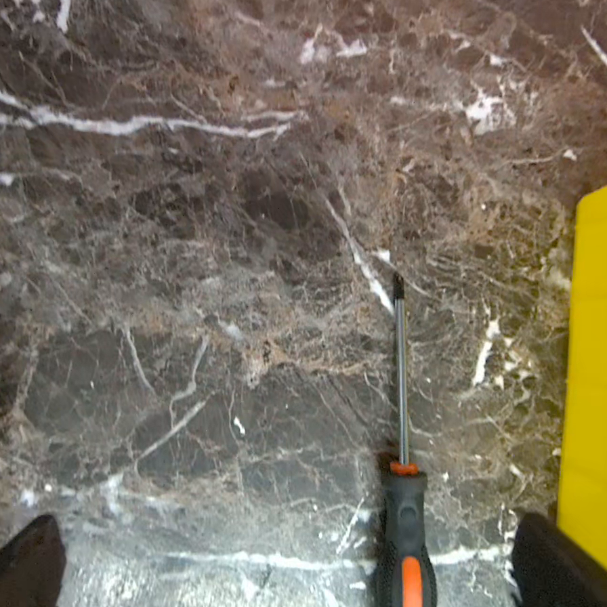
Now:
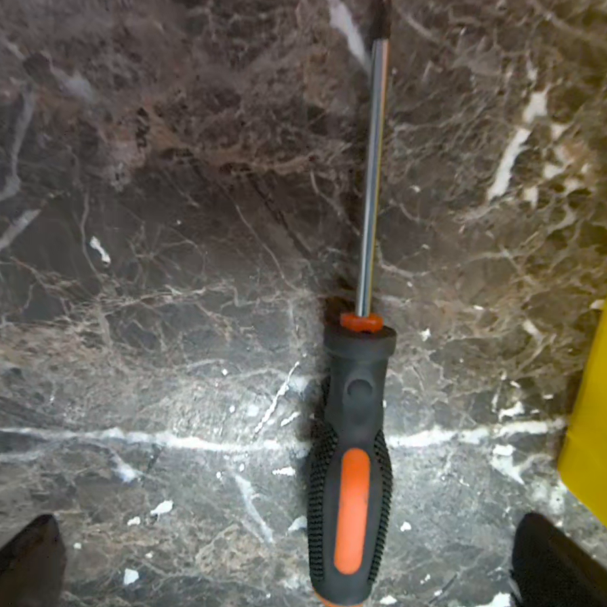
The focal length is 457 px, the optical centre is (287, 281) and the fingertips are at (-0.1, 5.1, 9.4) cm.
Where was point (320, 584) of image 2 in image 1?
out of view
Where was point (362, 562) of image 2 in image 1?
out of view
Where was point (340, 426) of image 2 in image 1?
[397, 541]
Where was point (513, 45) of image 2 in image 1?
[473, 296]
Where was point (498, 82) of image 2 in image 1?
[469, 316]
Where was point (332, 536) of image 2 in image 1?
out of view
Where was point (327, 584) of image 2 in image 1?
out of view
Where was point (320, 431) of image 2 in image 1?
[382, 551]
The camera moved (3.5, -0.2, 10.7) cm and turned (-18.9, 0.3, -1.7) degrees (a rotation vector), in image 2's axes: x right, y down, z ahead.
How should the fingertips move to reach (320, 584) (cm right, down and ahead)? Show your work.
In image 1: out of view, so can't triangulate
Depth by eye ~ 15.6 cm
Right of the camera ~ 1.1 cm
Down from the camera ~ 9.7 cm
From the fingertips = (right, down, depth) - fingertips = (1.1, 9.7, 15.6) - (-0.1, 5.1, 9.4) = (1.2, 4.6, 6.2) cm
Would closing now pinch that exact spot? no
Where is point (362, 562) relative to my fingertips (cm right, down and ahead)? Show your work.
In image 1: out of view, so can't triangulate
Depth by eye ~ 15.0 cm
Right of the camera ~ 2.5 cm
Down from the camera ~ 8.7 cm
From the fingertips = (right, down, depth) - fingertips = (2.5, 8.7, 15.0) - (-0.1, 5.1, 9.4) = (2.6, 3.6, 5.6) cm
Would closing now pinch that exact spot? no
